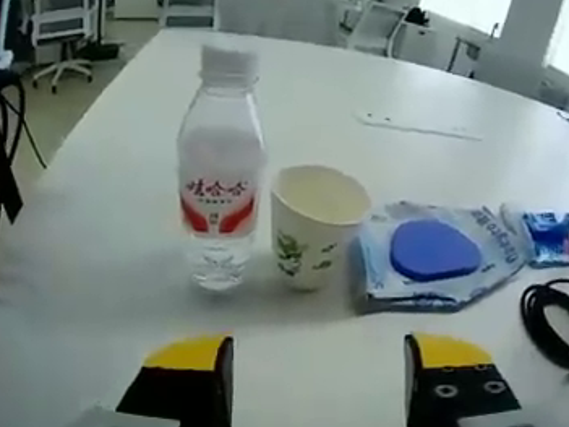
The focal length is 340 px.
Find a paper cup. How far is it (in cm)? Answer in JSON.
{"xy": [318, 224], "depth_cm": 22.1}
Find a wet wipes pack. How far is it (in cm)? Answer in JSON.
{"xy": [435, 254], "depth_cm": 32.2}
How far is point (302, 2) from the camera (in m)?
1.11
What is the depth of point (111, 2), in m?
4.14
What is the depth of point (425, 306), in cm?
27.3
